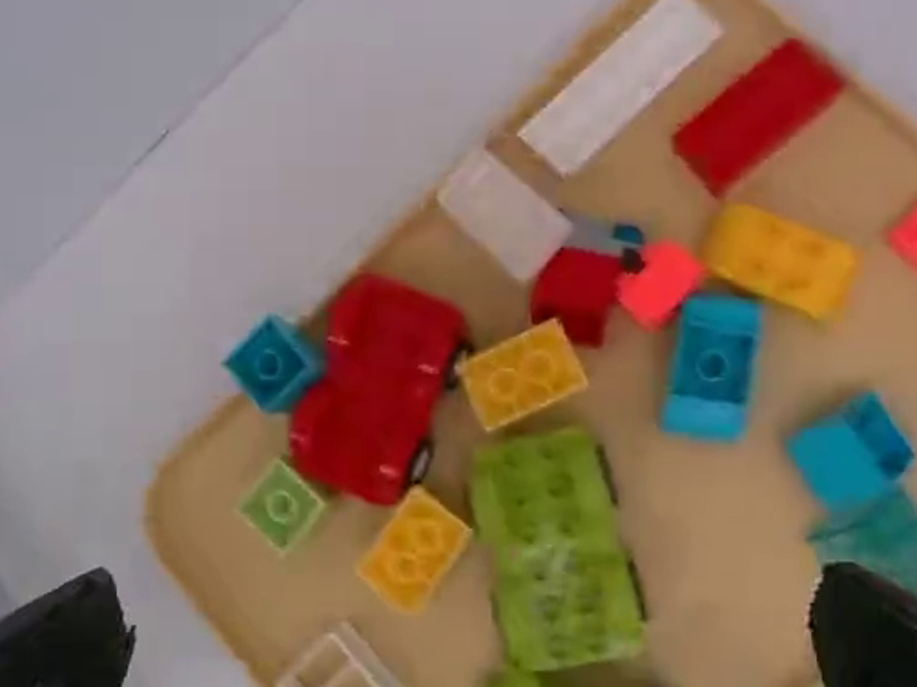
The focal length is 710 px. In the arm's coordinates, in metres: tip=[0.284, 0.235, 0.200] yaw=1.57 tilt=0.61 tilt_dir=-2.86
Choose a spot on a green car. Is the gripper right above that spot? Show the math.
Green car: at (553, 545)
Going straight down, the gripper lands at: (566, 492)
Offset right in the picture ≈ -0.006 m
Offset up in the picture ≈ -0.022 m
Picture right, in the arm's axes = (cos(yaw), sin(yaw)) = (cos(1.57), sin(1.57)) = (0.001, 1.000)
Picture up, in the arm's axes = (-sin(yaw), cos(yaw)) = (-1.000, 0.001)
Move = offset right × picture right + offset up × picture up = -0.006 × (0.001, 1.000) + (-0.022) × (-1.000, 0.001) = (0.022, -0.006) m
Target = tip + move = (0.284, 0.235) + (0.022, -0.006) = (0.306, 0.229) m
Length of the move = √(0.022² + (-0.006)²) = 0.023 m
Lined up (within 0.02 m)? 0.023 ≥ 0.02, so no
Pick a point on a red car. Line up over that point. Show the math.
Red car: at (378, 385)
Going straight down, the gripper lands at: (566, 492)
Offset right in the picture ≈ -0.081 m
Offset up in the picture ≈ 0.047 m
Picture right, in the arm's axes = (cos(yaw), sin(yaw)) = (cos(1.57), sin(1.57)) = (0.001, 1.000)
Picture up, in the arm's axes = (-sin(yaw), cos(yaw)) = (-1.000, 0.001)
Move = offset right × picture right + offset up × picture up = -0.081 × (0.001, 1.000) + 0.047 × (-1.000, 0.001) = (-0.047, -0.081) m
Target = tip + move = (0.284, 0.235) + (-0.047, -0.081) = (0.237, 0.154) m
Length of the move = √((-0.047)² + (-0.081)²) = 0.094 m
Lined up before the move (within 0.02 m)? 0.094 ≥ 0.02, so no
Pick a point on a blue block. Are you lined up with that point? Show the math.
Blue block: at (713, 365)
Going straight down, the gripper lands at: (566, 492)
Offset right in the picture ≈ 0.062 m
Offset up in the picture ≈ 0.052 m
Picture right, in the arm's axes = (cos(yaw), sin(yaw)) = (cos(1.57), sin(1.57)) = (0.001, 1.000)
Picture up, in the arm's axes = (-sin(yaw), cos(yaw)) = (-1.000, 0.001)
Move = offset right × picture right + offset up × picture up = 0.062 × (0.001, 1.000) + 0.052 × (-1.000, 0.001) = (-0.052, 0.062) m
Target = tip + move = (0.284, 0.235) + (-0.052, 0.062) = (0.232, 0.297) m
Length of the move = √((-0.052)² + 0.062²) = 0.081 m
Lined up (within 0.02 m)? 0.081 ≥ 0.02, so no
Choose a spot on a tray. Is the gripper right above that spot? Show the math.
Tray: at (710, 534)
Going straight down, the gripper lands at: (566, 492)
Offset right in the picture ≈ 0.060 m
Offset up in the picture ≈ -0.019 m
Picture right, in the arm's axes = (cos(yaw), sin(yaw)) = (cos(1.57), sin(1.57)) = (0.001, 1.000)
Picture up, in the arm's axes = (-sin(yaw), cos(yaw)) = (-1.000, 0.001)
Move = offset right × picture right + offset up × picture up = 0.060 × (0.001, 1.000) + (-0.019) × (-1.000, 0.001) = (0.019, 0.060) m
Target = tip + move = (0.284, 0.235) + (0.019, 0.060) = (0.303, 0.295) m
Length of the move = √(0.019² + 0.060²) = 0.063 m
Lined up (within 0.02 m)? 0.063 ≥ 0.02, so no
